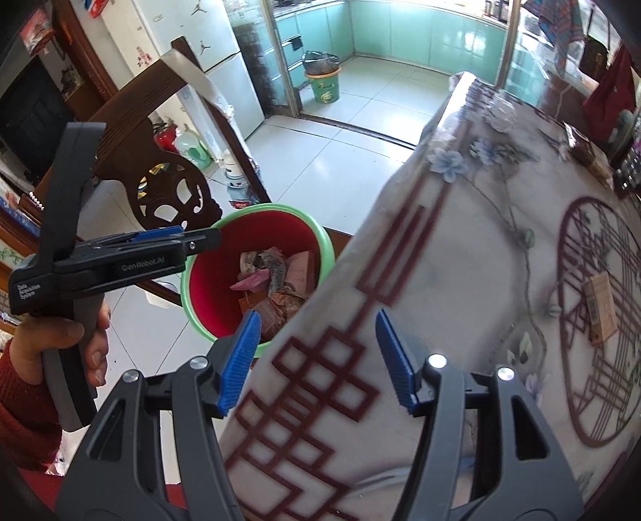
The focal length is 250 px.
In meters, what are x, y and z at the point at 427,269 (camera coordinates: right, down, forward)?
(0.108, 0.018, 0.231)

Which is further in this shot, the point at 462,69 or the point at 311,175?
the point at 462,69

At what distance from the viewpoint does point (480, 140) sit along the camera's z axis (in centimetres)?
30.0

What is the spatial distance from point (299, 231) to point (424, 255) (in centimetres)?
22.3

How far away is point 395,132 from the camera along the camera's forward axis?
4.510ft

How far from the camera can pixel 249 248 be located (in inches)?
18.41

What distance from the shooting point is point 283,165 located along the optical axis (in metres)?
1.377

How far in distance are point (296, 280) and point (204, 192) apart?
27.2 cm

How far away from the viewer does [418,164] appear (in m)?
0.293

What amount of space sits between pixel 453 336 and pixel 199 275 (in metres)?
0.382

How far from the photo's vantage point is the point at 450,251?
0.770 ft

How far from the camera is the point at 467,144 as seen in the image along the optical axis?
298 mm

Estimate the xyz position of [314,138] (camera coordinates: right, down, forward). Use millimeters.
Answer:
(-29, -718, 1453)

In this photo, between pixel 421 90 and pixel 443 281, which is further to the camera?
pixel 421 90

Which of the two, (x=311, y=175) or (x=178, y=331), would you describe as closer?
(x=178, y=331)

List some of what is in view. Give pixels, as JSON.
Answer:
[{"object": "small brown packet", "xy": [599, 309]}, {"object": "red sleeve", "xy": [30, 417]}]

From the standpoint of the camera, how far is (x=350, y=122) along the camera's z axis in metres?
1.474

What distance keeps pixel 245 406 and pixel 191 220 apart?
15.84 inches
